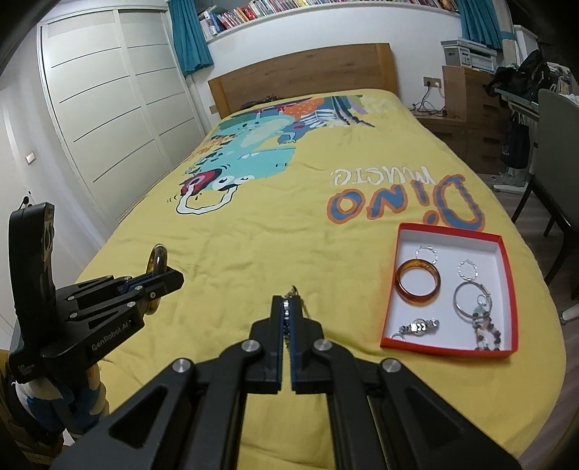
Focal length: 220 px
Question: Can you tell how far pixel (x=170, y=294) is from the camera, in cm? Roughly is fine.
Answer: Its depth is about 41 centimeters.

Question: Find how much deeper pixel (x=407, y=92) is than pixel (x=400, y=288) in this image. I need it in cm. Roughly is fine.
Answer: About 101 centimeters further away.

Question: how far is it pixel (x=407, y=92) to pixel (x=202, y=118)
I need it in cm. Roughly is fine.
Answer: About 191 centimeters.

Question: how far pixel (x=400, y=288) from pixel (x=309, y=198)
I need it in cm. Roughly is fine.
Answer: Best guess: 31 centimeters.

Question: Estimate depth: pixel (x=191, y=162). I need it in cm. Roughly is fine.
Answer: 110 centimeters.

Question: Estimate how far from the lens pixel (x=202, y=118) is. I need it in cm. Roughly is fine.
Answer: I'd estimate 186 centimeters.

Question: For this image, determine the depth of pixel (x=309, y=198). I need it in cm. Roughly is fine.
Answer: Around 52 centimeters.

